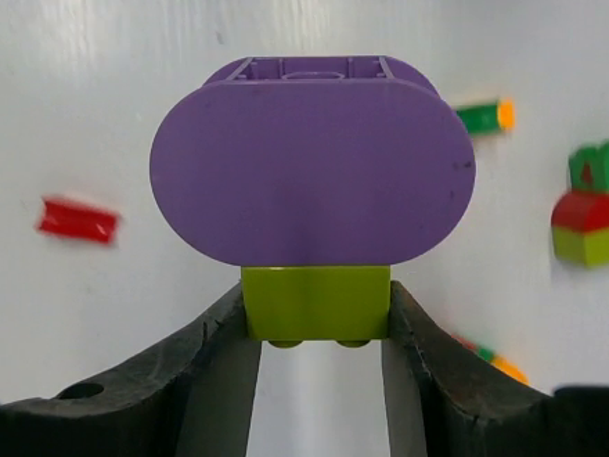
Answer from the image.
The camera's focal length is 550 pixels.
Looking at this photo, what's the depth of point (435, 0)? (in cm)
Somewhere near 27.9 cm.
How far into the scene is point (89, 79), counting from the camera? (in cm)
About 26.7 cm.
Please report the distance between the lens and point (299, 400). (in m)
About 0.307 m.
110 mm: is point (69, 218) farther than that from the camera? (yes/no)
yes
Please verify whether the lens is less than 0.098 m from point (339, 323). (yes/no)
no
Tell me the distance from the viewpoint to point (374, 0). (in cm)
I'd estimate 27.5 cm.
